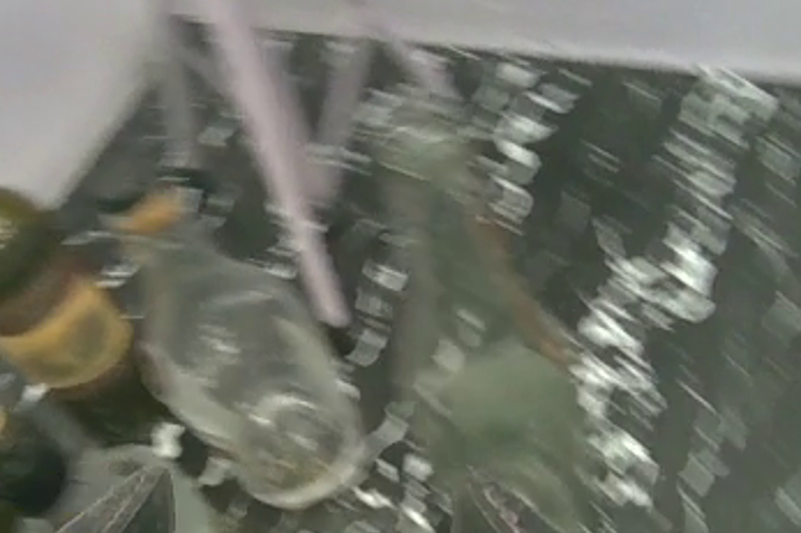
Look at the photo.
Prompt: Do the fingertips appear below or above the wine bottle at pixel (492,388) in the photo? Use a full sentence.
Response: In the photo, the fingertips are below the wine bottle at pixel (492,388).

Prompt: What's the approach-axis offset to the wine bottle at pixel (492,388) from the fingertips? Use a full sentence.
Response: Moving straight along its axis, the tool tip reaches the level of the wine bottle at pixel (492,388) after 15.8 cm.

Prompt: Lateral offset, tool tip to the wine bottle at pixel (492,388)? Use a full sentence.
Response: Relative to the jaws, the side-to-side position of the wine bottle at pixel (492,388) is 7.3 cm right.

